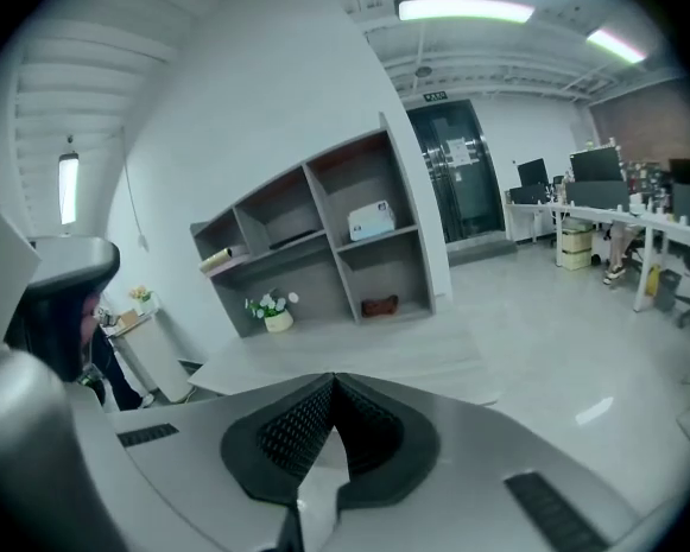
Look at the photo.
| farther one between pixel 488,224 and the white box near 371,222 | Pixel 488,224. |
| nearer item, pixel 402,124 vs pixel 475,190 | Pixel 402,124. |
| depth to pixel 390,184 | 53.3 cm. |
| spatial distance pixel 488,224 to the white box near 371,222 | 331.7 cm. |
